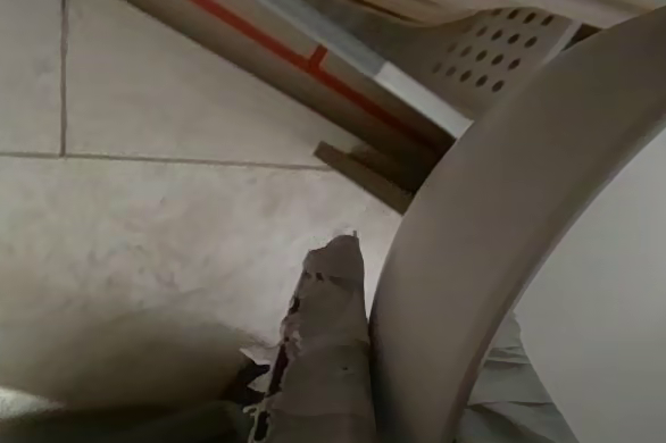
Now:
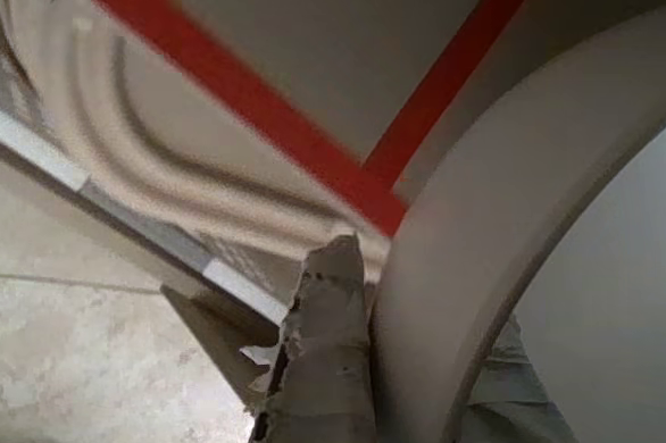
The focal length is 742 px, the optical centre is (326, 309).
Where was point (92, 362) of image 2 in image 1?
[252, 243]
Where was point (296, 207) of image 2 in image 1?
out of view
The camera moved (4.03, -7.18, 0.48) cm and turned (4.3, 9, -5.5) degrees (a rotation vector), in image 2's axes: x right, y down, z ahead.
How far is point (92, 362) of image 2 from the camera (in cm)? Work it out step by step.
Same point in image 1: (252, 243)
Lens distortion: small
Corrected for the turn = (252, 243) rotated by (-4.3, -9, 5.5) degrees = (136, 285)
Shift in y = 285 - 362 = -77 px
Pixels from centre = 285 - 309 = -24 px
Depth = (focal length * move down - pixels from centre * move ahead) / shift = (742 * (-7.18) - (-24) * 0.48) / (-77) = (-5327.56 - (-11.52)) / (-77) = -5316.04 / (-77) = 69.0 cm
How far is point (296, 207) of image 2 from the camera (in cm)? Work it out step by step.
Same point in image 1: out of view, so can't triangulate
Estimated depth ~ 27.1 cm
